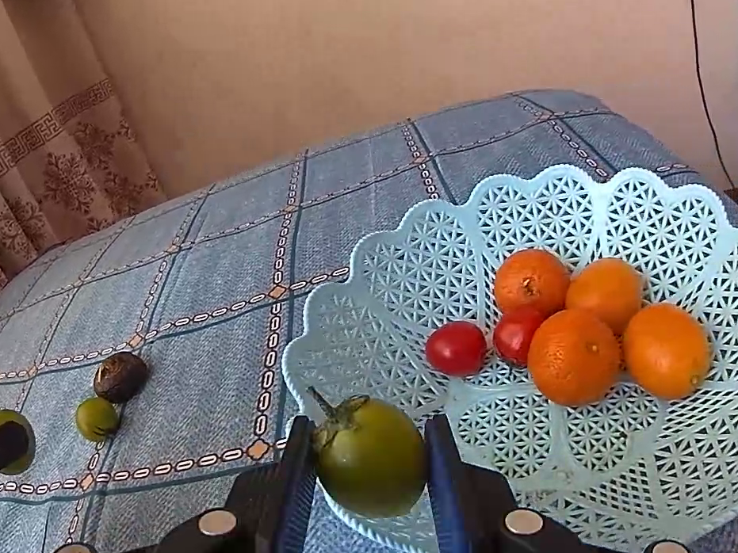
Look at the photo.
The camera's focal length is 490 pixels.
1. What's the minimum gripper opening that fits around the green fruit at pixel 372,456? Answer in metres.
0.025 metres
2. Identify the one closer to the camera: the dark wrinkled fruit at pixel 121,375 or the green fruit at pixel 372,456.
the green fruit
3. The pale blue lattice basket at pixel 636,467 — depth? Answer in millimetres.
163 millimetres
